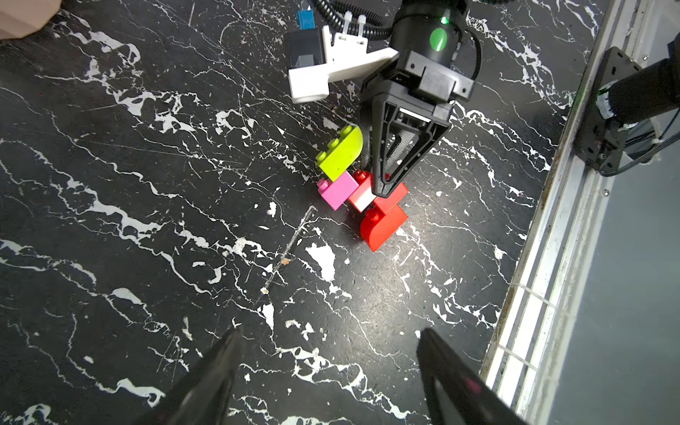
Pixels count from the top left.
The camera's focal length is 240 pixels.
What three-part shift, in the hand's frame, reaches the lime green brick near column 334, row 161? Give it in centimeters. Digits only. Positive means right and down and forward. (+0.2, -2.6, +14.6)
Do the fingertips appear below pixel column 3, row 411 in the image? no
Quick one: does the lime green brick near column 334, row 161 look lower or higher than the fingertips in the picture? higher
